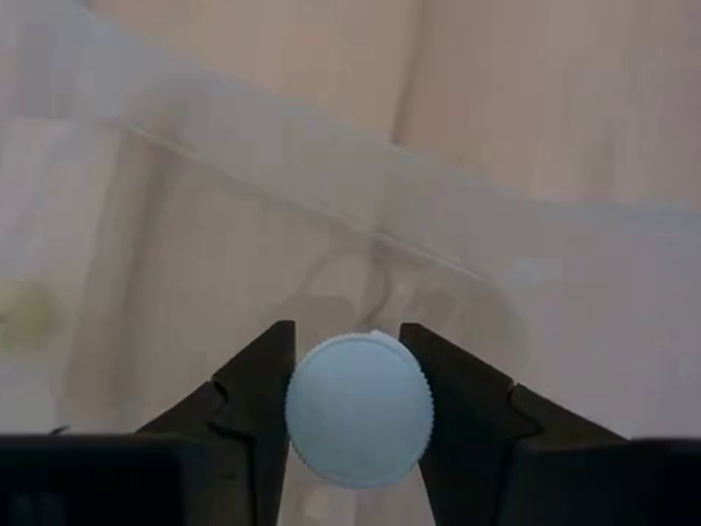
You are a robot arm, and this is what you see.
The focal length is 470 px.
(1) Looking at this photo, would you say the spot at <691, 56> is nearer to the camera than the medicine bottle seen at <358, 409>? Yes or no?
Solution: no
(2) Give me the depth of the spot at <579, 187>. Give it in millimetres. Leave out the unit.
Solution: 170
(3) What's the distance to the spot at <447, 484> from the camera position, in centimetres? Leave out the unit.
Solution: 7.9
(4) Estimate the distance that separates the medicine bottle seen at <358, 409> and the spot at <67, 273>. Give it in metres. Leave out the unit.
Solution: 0.123
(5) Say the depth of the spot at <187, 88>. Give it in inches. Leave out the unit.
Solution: 6.5
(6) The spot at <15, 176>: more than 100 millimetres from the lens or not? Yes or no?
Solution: yes
